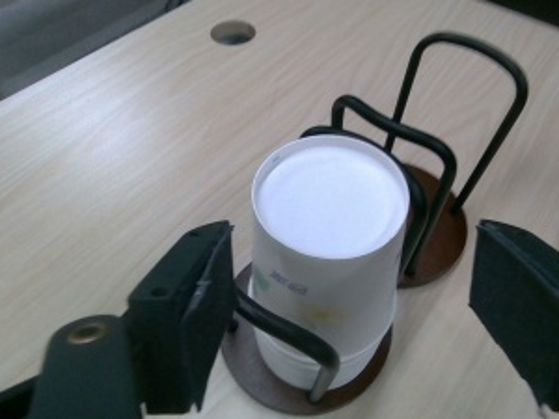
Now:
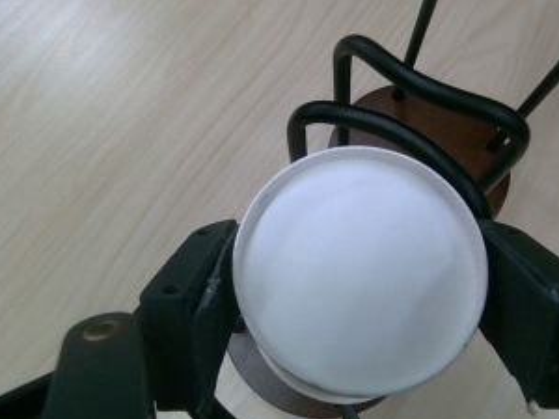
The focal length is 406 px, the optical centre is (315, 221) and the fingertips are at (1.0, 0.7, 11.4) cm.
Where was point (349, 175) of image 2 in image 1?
[333, 157]
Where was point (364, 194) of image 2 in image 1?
[343, 170]
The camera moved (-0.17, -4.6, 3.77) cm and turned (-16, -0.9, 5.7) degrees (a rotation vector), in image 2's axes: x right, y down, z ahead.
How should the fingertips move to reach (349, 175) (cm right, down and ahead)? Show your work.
Match in image 1: (333, 157)
Lens distortion: small
Corrected for the turn = (333, 157) rotated by (16, 0.9, -5.7) degrees = (328, 30)
Shift in y = 30 - 175 = -145 px
Pixels from centre = 30 - 221 = -191 px
Depth = (focal length × move down - pixels from centre × move ahead) / shift = (406 × (-4.6) - (-191) × 3.77) / (-145) = (-1867.6 - (-720.07)) / (-145) = -1147.53 / (-145) = 7.9 cm
Right of the camera = (x - centre x) × depth / focal length = (349 - 315) × 7.9 / 406 = 0.7 cm
Down from the camera = (y - centre y) × depth / focal length = (175 - 221) × 7.9 / 406 = -0.9 cm
Offset = (right, down, depth) - fingertips = (0.7, -0.9, 7.9) - (1.0, 0.7, 11.4) = (-0.3, -1.6, -3.5) cm
Between the fingers? no
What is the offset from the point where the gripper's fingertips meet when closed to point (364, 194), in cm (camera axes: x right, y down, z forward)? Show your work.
Match in image 1: (343, 170)
Lens distortion: small
Corrected for the turn = (343, 170) rotated by (16, 0.9, -5.7) degrees = (340, 44)
Shift in y = 44 - 194 = -150 px
Pixels from centre = 44 - 221 = -177 px
Depth = (focal length × move down - pixels from centre × move ahead) / shift = (406 × (-4.6) - (-177) × 3.77) / (-150) = (-1867.6 - (-667.29)) / (-150) = -1200.31 / (-150) = 8.0 cm
Right of the camera = (x - centre x) × depth / focal length = (364 - 315) × 8.0 / 406 = 1.0 cm
Down from the camera = (y - centre y) × depth / focal length = (194 - 221) × 8.0 / 406 = -0.5 cm
Offset = (right, down, depth) - fingertips = (1.0, -0.5, 8.0) - (1.0, 0.7, 11.4) = (0.0, -1.2, -3.4) cm
Between the fingers? no
